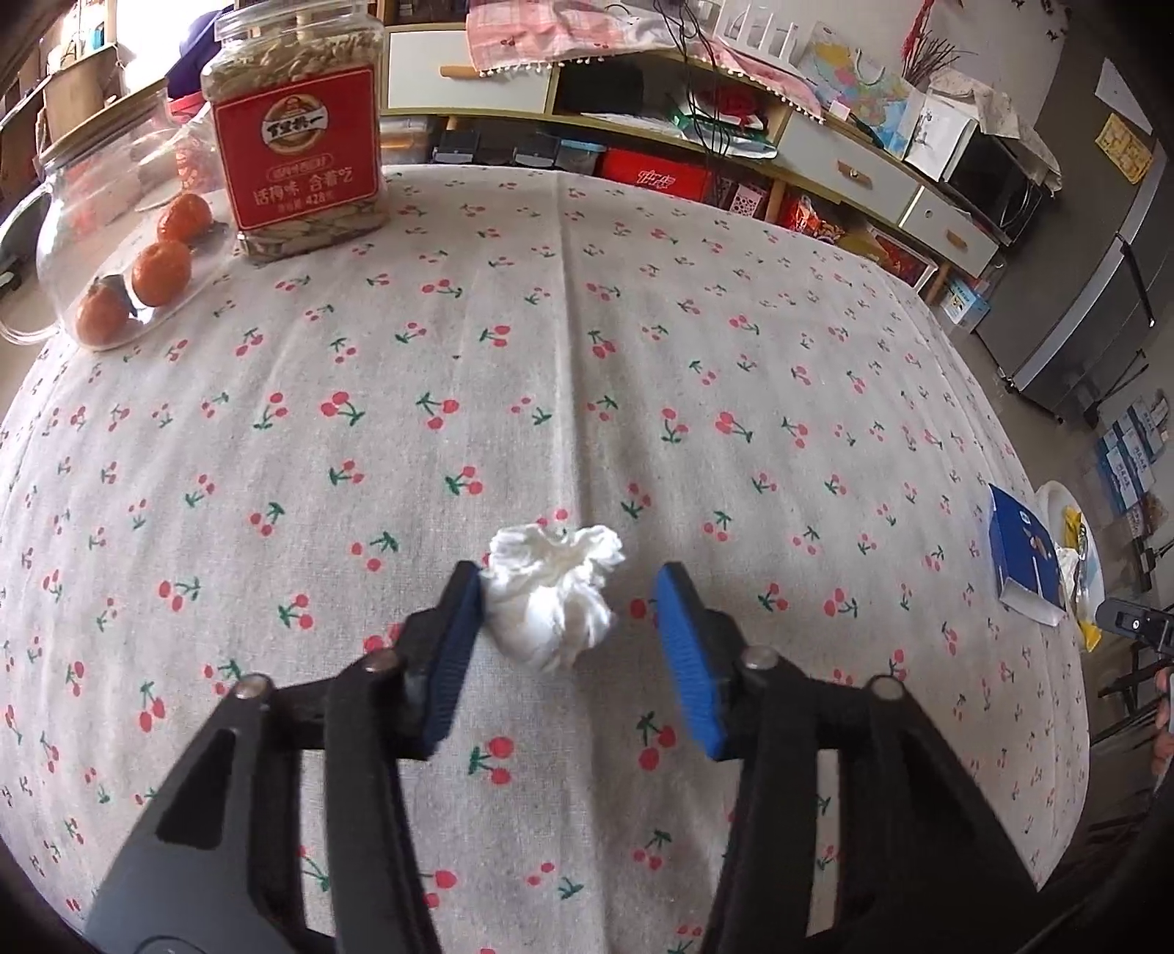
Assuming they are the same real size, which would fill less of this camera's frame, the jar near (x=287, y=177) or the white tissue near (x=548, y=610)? the jar
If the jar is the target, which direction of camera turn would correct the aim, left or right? left
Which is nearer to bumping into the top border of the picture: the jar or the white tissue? the jar
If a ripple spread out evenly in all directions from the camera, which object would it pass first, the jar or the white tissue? the white tissue
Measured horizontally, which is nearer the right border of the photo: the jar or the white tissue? the white tissue
